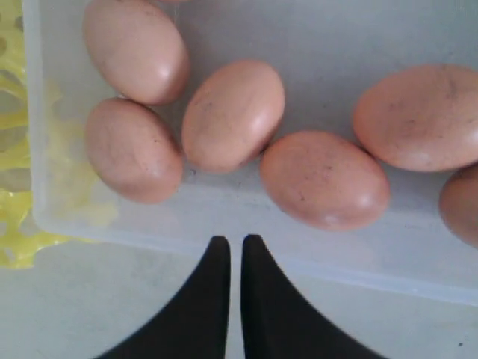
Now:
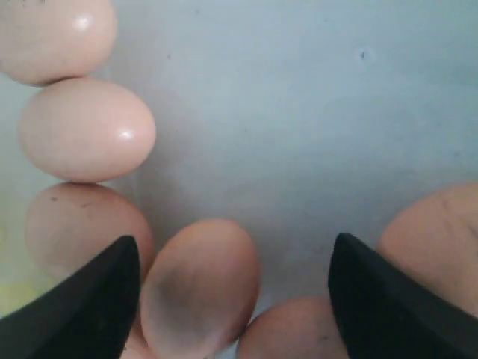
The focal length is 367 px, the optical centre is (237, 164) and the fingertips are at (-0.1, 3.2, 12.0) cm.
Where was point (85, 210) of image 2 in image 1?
[148, 18]
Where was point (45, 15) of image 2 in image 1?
out of view
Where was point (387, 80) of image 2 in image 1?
out of view
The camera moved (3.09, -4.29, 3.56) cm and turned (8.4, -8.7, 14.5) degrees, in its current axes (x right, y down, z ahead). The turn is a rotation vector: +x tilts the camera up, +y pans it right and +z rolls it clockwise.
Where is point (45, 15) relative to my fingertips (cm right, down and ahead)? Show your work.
In image 1: out of view, so can't triangulate
Estimated depth ≈ 13.5 cm
Right of the camera = (x - centre x) × depth / focal length = (45 - 237) × 13.5 / 367 = -7.1 cm
Down from the camera = (y - centre y) × depth / focal length = (15 - 164) × 13.5 / 367 = -5.5 cm
From the fingertips = (right, down, depth) - fingertips = (-7.1, -5.5, 13.5) - (-0.1, 3.2, 12.0) = (-7.0, -8.7, 1.5) cm
Between the fingers? no
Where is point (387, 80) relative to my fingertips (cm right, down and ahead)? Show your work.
In image 1: out of view, so can't triangulate
Estimated depth ≈ 13.6 cm
Right of the camera = (x - centre x) × depth / focal length = (387 - 237) × 13.6 / 367 = 5.6 cm
Down from the camera = (y - centre y) × depth / focal length = (80 - 164) × 13.6 / 367 = -3.1 cm
From the fingertips = (right, down, depth) - fingertips = (5.6, -3.1, 13.6) - (-0.1, 3.2, 12.0) = (5.7, -6.3, 1.6) cm
Between the fingers? no
